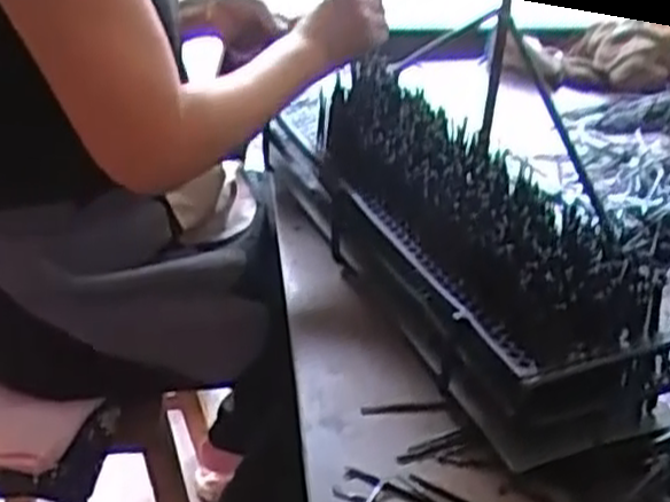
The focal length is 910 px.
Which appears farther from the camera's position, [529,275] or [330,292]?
[330,292]

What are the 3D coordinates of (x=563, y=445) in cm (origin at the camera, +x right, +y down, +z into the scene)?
(15.9, 13.5, 63.1)

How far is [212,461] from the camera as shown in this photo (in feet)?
4.450

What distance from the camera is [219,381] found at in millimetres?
1018

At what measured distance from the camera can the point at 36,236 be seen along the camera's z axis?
857 millimetres

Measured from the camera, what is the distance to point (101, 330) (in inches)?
36.20

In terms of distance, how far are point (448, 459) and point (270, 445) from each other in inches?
19.36

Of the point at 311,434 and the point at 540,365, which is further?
the point at 311,434

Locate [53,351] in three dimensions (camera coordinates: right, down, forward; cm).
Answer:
(-28.9, 10.3, 94.3)

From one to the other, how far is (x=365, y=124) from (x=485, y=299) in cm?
25.3

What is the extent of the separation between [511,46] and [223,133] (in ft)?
1.098

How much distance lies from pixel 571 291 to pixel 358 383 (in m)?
0.193

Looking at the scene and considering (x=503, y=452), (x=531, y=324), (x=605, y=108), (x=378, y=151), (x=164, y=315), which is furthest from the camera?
(x=605, y=108)

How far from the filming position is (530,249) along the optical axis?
64.8 centimetres

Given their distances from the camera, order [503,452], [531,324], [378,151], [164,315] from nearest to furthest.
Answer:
1. [531,324]
2. [503,452]
3. [378,151]
4. [164,315]

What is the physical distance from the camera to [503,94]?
0.873 m

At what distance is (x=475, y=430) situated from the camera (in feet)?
2.159

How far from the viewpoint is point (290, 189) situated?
3.198 ft

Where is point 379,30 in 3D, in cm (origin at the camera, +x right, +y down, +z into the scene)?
(4.7, -23.3, 96.4)

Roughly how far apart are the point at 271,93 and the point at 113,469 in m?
0.643

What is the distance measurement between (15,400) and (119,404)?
0.374 ft

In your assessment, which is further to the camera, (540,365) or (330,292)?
(330,292)

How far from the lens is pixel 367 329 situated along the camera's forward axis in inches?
30.05
